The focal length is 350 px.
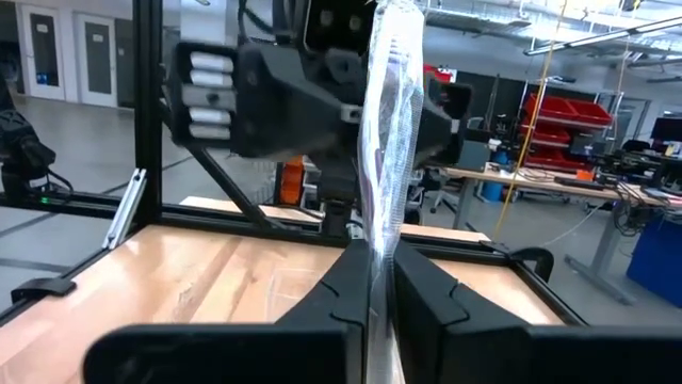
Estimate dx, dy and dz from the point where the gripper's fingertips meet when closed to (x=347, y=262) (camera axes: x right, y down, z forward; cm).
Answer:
(-0.9, -0.1, -2.4)

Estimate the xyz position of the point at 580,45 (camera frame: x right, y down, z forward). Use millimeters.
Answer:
(3143, -1967, 4512)

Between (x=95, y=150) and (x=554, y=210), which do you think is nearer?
(x=95, y=150)

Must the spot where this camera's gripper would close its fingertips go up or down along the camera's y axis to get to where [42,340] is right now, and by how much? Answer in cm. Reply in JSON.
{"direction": "down", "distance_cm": 13.5}

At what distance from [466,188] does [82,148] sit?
3793mm

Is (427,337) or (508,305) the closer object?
(427,337)

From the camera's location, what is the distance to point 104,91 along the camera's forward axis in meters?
4.50

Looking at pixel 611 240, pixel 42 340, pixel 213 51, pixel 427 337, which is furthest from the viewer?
pixel 611 240

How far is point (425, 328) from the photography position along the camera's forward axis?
0.217ft

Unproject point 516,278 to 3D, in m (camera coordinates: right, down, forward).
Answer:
(0.326, 0.161, 0.644)

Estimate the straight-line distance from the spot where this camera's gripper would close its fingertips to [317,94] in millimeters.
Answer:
72

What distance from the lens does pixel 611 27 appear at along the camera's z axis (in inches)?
173.88

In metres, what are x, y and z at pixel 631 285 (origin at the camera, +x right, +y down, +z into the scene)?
(2.230, 0.711, 2.632)

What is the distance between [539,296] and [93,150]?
4.25 metres

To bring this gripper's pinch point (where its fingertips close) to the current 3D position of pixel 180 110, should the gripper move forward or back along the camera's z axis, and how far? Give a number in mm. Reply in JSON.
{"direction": "forward", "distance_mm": 71}

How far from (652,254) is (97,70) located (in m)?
6.20

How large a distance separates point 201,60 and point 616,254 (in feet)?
12.87

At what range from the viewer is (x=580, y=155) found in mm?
3885

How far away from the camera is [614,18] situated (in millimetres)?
4354

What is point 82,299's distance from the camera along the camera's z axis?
0.42 m

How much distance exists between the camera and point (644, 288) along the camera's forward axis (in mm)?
2592

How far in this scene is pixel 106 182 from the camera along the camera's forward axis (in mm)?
2843

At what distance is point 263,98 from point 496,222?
3612mm

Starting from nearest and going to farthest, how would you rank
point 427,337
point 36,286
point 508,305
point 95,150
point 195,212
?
point 427,337
point 36,286
point 508,305
point 195,212
point 95,150

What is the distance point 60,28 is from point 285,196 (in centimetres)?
402.9

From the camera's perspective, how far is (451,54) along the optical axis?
183.17 inches

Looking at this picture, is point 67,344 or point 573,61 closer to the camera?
point 67,344
